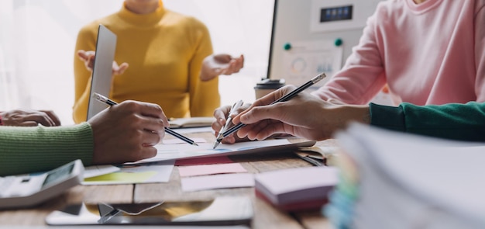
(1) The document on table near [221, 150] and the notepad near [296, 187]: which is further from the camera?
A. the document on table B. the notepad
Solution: A.
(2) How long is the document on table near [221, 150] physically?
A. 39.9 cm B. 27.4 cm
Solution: B.
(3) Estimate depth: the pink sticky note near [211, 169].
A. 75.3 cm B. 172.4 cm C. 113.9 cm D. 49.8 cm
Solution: A.
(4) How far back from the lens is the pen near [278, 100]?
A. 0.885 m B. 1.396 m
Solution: A.
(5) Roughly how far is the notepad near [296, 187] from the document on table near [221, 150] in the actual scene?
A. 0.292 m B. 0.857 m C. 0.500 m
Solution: A.
